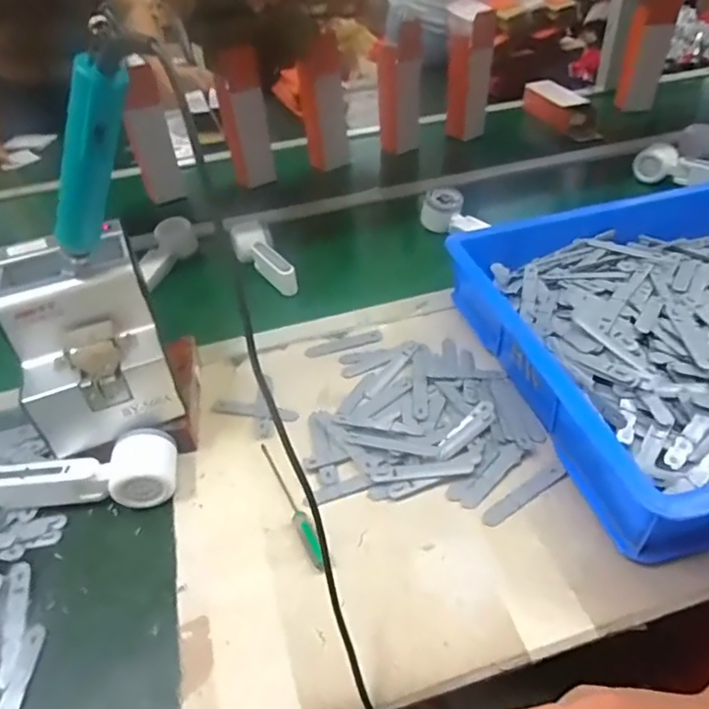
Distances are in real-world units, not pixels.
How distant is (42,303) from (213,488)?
22.6cm

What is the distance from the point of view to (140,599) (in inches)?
17.43

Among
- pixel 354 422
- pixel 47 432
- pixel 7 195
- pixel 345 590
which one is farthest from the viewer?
pixel 7 195

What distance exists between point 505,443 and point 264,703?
0.294 m

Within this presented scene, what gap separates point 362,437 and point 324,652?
19.4 cm

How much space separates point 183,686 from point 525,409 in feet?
1.262

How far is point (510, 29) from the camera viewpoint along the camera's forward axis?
4.042 feet

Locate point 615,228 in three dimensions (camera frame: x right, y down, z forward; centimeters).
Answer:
(32.8, -15.8, 68.8)

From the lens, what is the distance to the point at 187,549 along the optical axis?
1.553 feet

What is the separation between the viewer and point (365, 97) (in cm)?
138.3

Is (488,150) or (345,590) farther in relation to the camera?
(488,150)

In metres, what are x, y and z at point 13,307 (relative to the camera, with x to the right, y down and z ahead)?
(-0.292, -0.040, 0.460)

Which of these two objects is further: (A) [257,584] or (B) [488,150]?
(B) [488,150]

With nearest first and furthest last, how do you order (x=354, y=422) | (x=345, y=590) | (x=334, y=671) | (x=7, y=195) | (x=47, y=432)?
1. (x=334, y=671)
2. (x=345, y=590)
3. (x=47, y=432)
4. (x=354, y=422)
5. (x=7, y=195)

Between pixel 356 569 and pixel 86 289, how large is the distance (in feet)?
1.106

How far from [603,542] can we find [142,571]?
38.2cm

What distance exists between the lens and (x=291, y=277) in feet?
2.380

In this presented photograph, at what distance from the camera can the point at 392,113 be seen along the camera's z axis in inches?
41.54

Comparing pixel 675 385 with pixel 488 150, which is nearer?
pixel 675 385

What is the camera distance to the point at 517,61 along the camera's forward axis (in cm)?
129.2

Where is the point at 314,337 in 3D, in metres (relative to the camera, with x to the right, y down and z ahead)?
(-0.050, -0.022, 0.673)

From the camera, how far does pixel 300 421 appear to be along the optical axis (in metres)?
0.579

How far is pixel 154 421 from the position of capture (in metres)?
0.515
